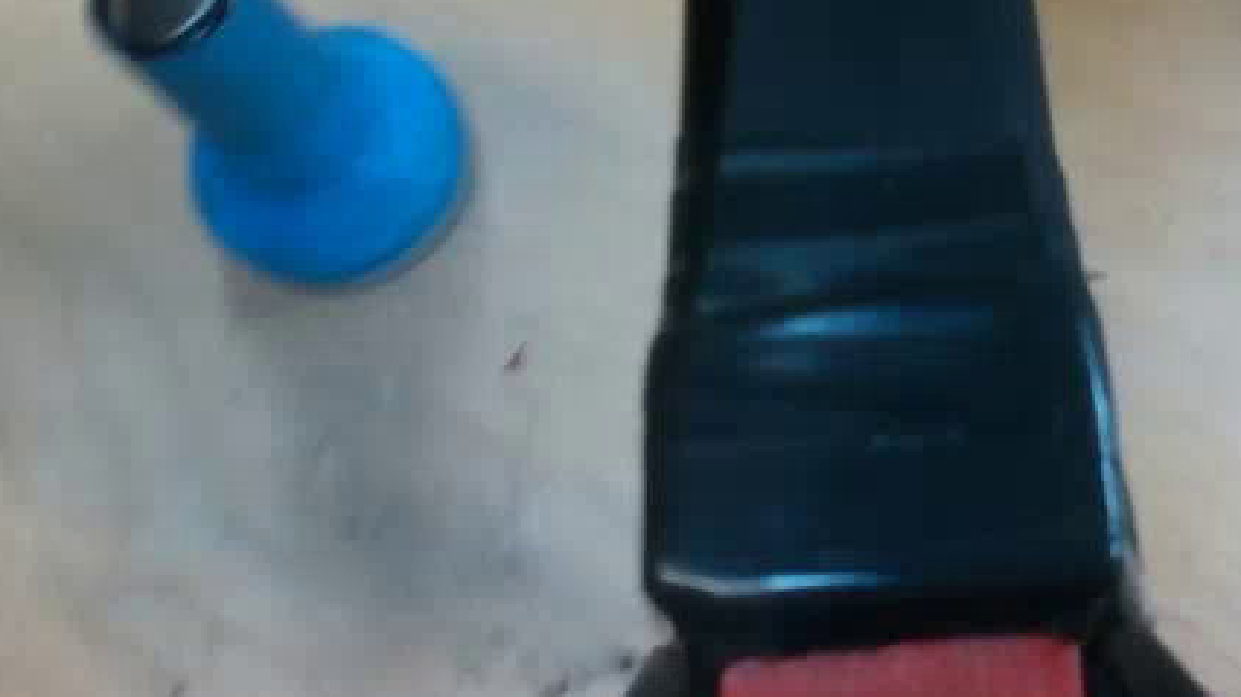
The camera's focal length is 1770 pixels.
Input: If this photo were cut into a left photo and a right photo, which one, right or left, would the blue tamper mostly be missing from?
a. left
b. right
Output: b.
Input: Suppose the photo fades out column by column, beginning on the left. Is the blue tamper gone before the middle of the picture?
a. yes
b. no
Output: a.
